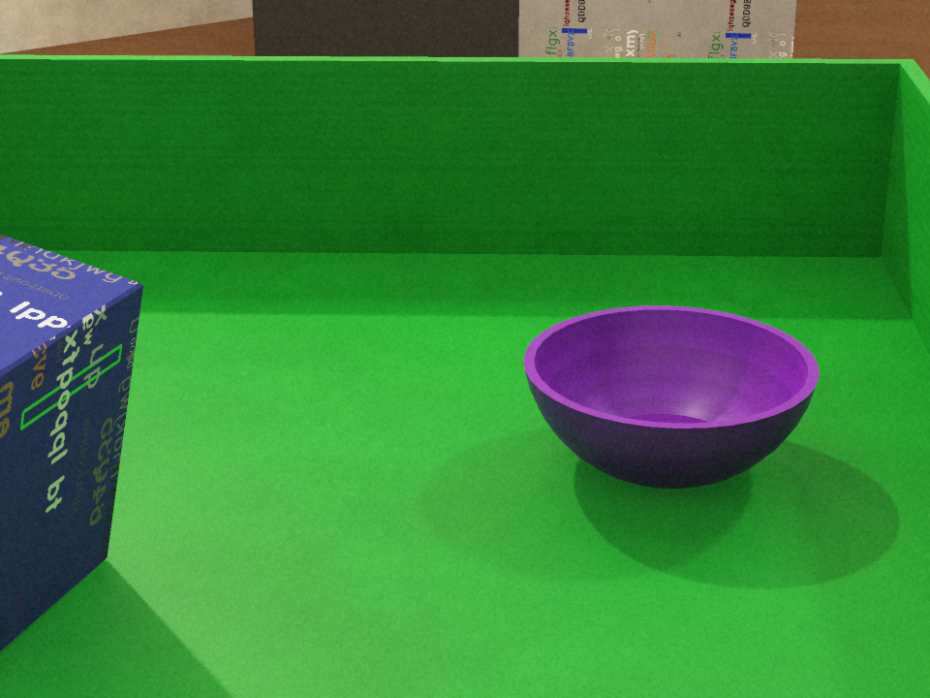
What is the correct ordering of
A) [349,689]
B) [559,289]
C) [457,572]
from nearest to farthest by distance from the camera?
[349,689]
[457,572]
[559,289]

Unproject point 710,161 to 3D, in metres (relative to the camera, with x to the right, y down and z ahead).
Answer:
(0.088, -0.067, 0.632)

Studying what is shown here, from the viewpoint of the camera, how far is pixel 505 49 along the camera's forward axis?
3.211 m

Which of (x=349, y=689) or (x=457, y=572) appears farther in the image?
(x=457, y=572)

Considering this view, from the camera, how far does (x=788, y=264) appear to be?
639 mm

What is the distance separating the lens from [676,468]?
1.522 ft

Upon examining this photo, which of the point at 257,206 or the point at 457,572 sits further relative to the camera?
the point at 257,206

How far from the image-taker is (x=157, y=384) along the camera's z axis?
0.548 meters

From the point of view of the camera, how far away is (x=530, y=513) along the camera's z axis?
1.554ft

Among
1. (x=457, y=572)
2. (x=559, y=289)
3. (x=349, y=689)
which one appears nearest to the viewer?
(x=349, y=689)

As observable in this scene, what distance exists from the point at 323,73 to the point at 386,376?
130 millimetres

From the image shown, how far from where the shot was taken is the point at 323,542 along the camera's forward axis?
460 mm

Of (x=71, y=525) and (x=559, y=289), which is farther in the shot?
(x=559, y=289)

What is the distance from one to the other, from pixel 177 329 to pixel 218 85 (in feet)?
0.312

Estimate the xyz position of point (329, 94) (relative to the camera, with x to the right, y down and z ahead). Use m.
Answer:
(-0.048, -0.090, 0.626)

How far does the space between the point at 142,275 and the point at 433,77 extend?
125mm

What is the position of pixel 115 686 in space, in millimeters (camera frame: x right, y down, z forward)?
(-79, 76, 401)

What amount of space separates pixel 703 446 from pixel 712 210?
199mm

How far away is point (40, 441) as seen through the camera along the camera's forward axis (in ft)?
1.293

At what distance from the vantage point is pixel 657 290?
617mm

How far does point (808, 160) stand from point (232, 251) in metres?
0.211

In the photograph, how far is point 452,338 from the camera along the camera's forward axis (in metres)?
0.579

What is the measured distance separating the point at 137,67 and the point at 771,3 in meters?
1.607
